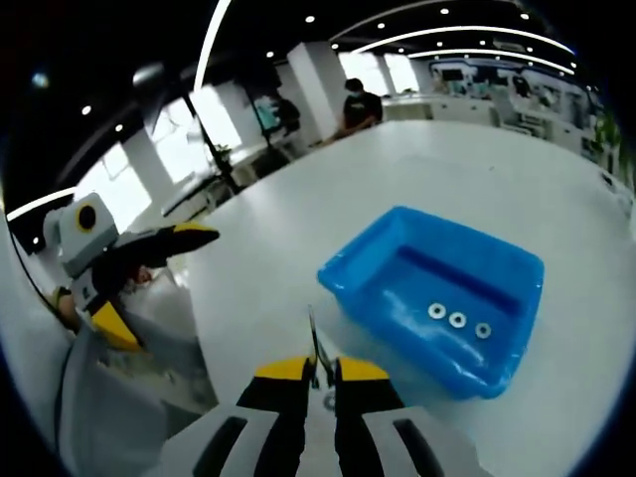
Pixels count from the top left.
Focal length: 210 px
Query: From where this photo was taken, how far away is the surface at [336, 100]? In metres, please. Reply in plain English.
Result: Its depth is about 3.02 m.
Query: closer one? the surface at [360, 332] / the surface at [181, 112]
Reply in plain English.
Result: The surface at [360, 332] is nearer the lens.
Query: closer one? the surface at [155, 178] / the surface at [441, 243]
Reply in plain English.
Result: It's the surface at [441, 243].
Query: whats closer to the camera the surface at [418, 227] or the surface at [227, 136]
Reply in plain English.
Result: The surface at [418, 227] sits closer.
